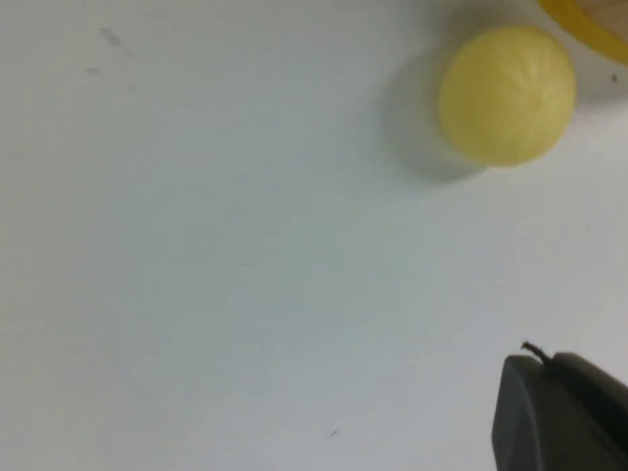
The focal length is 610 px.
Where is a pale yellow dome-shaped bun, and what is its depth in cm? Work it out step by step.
Pixel: (509, 84)
Edges: (507, 26), (507, 165)
Apparent size = 165 - 26 = 139 px
True size ≈ 5.2 cm
Depth = focal length × true size / apparent size = 610 × 5.2 / 139 = 22.8 cm
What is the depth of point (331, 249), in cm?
25.0
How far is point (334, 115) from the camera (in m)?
0.247
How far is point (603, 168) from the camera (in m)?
0.284
